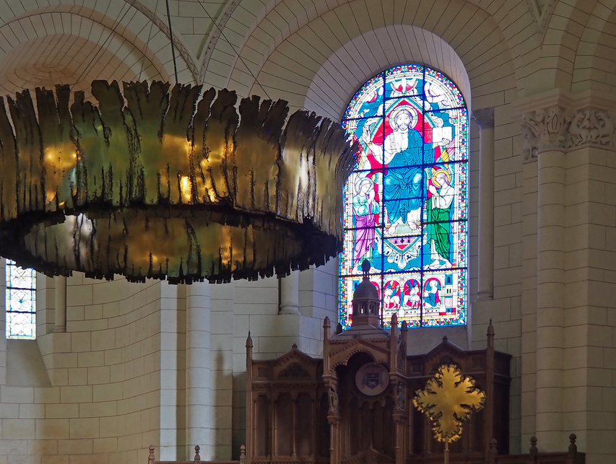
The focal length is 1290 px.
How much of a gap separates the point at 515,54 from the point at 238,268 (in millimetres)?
7093

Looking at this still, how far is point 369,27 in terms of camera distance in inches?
743

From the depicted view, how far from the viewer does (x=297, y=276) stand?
61.9 ft

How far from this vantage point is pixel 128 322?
747 inches

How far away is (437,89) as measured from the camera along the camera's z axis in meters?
19.1

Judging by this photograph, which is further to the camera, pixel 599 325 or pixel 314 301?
pixel 314 301

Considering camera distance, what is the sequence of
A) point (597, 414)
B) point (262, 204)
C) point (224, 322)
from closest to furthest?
point (262, 204), point (597, 414), point (224, 322)

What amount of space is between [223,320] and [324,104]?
11.9 feet

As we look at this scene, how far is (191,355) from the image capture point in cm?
1784

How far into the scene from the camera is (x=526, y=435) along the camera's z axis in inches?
637

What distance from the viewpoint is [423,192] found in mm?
18780

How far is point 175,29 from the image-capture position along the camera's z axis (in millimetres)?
18394

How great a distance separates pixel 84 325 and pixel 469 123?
6.42 m

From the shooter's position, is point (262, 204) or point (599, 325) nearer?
point (262, 204)

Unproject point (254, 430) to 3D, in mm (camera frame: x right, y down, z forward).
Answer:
(-724, 2699, 17655)

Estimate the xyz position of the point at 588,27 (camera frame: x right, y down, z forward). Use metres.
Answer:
(3.55, -2.59, 16.20)

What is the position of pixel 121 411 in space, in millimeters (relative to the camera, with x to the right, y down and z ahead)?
(-2668, 2581, 18764)

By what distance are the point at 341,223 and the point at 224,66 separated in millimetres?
8809

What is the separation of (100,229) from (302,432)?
7.48 meters

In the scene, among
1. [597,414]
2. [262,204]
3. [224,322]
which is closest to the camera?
[262,204]

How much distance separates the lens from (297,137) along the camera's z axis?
362 inches

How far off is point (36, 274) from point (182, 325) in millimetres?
3023
